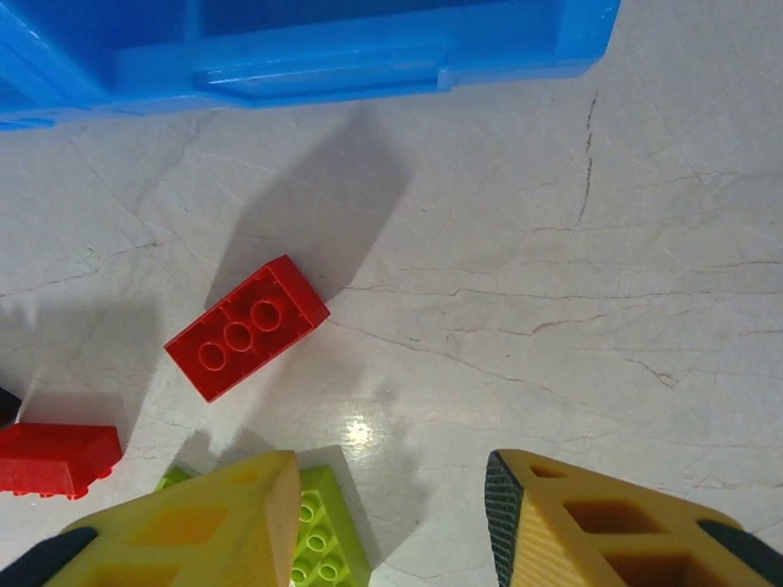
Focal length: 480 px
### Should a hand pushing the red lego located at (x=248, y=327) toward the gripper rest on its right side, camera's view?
no

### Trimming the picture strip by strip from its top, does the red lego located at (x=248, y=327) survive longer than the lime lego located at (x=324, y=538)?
no

